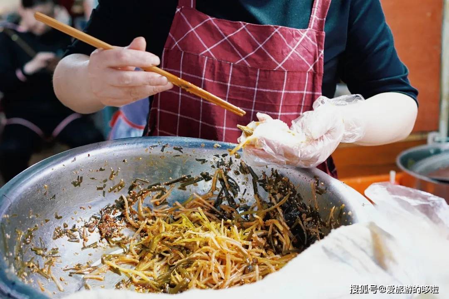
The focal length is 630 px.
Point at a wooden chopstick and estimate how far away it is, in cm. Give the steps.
Position in the image: (154, 69)
Endpoints: (35, 14), (244, 114)
Size in pixels = sqrt((244 - 35)^2 + (114 - 14)^2) = 232 px
Physical size ≈ 25.0 cm
Depth = focal length * physical size / size in pixels = 630 * 25.0 / 232 = 67.9 cm
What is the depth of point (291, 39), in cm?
74.8
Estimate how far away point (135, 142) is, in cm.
72.0
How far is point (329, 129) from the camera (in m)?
0.656
